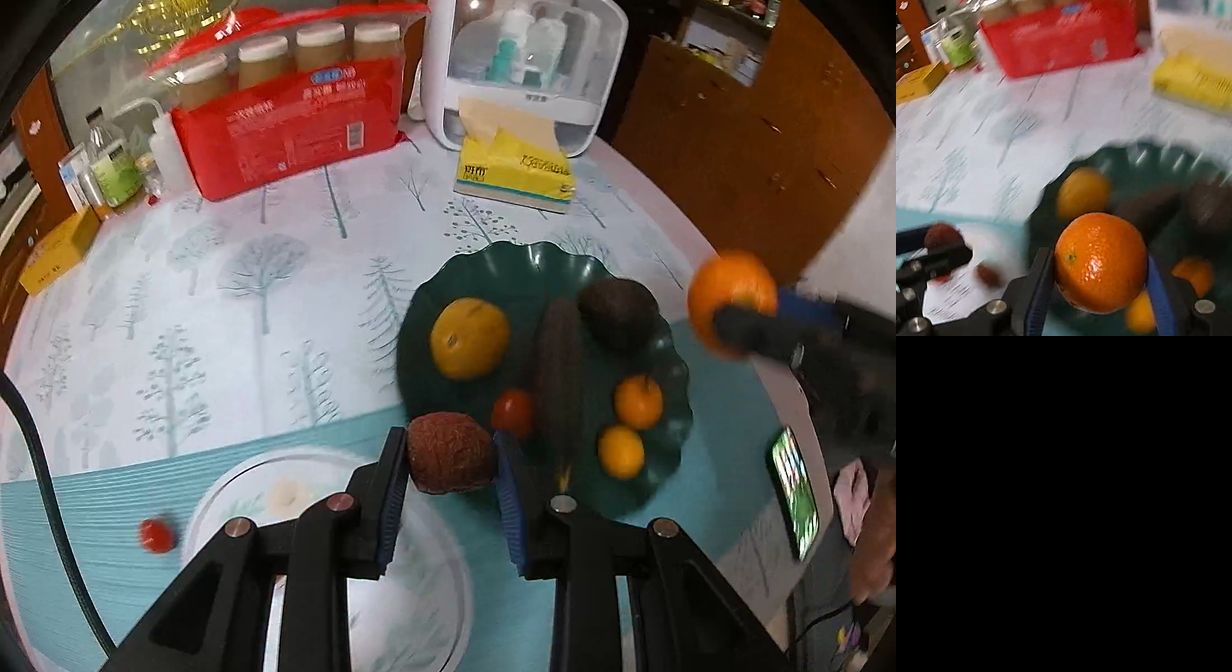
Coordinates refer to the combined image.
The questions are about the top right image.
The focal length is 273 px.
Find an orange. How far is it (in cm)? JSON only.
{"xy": [1100, 262], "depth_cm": 10.3}
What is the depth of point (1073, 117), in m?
0.414
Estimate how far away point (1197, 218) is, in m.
0.231
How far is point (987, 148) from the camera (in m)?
0.408
